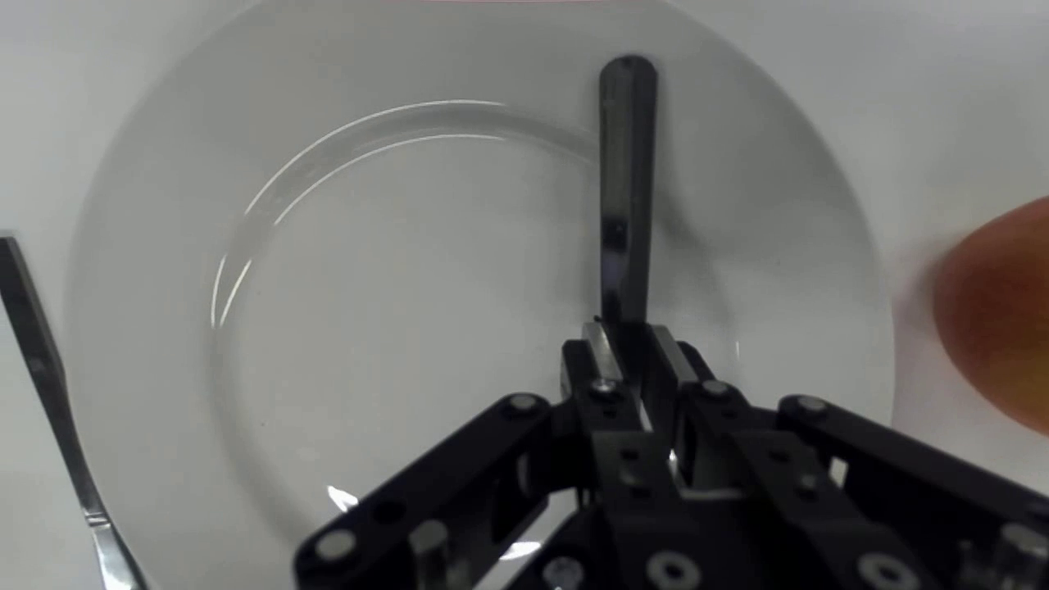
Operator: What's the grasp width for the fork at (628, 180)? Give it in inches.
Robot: Approx. 0.6 inches
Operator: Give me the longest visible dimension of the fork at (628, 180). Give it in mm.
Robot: Approx. 78 millimetres
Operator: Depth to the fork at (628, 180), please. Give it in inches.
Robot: Approx. 6.6 inches
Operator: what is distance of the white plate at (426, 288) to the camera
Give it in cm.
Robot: Approx. 19.2 centimetres
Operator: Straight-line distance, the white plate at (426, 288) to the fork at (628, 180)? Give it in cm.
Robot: Approx. 7.6 centimetres
